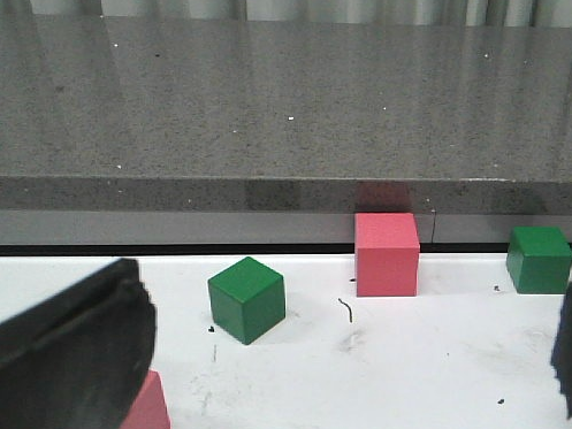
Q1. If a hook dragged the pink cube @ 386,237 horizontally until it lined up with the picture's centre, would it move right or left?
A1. Left.

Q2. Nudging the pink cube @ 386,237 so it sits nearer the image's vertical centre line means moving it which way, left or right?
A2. Left.

